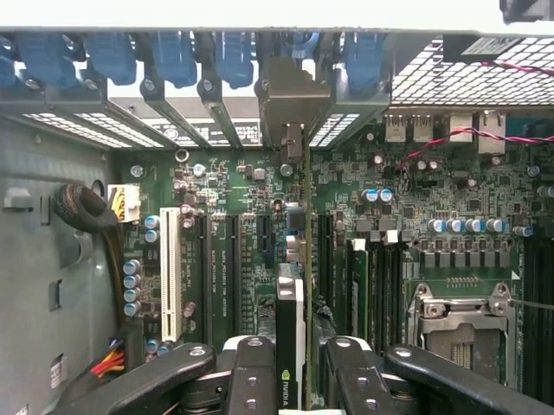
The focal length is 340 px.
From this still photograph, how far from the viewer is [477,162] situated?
0.758 feet

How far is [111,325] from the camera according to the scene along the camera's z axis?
0.737 ft

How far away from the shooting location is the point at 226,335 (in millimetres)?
230

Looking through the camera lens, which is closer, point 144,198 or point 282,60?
point 282,60

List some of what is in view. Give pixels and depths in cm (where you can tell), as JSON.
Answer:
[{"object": "CPU socket", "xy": [459, 320], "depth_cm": 22.9}, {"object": "motherboard", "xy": [433, 199], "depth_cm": 23.2}, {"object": "blue slot latches", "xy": [177, 55], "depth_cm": 10.7}, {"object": "gpu", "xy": [295, 346]}, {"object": "metal bracket", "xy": [289, 109], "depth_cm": 13.1}]

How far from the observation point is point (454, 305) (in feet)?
0.754

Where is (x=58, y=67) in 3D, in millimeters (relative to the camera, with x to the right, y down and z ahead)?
(-70, -46, 108)

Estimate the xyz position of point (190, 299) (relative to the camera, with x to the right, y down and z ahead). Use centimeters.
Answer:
(-5.8, 5.9, 22.9)

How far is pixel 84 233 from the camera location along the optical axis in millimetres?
185

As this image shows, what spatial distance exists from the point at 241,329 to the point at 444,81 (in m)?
0.189

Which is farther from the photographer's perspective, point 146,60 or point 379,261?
point 379,261

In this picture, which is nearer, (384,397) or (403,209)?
(384,397)

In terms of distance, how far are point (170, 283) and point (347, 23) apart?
0.186 meters

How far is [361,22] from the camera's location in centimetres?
8.0

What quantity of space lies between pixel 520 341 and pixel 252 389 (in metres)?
0.241

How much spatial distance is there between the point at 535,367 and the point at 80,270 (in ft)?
0.997

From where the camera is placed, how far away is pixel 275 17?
3.11 inches

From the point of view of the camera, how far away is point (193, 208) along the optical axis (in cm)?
22.8
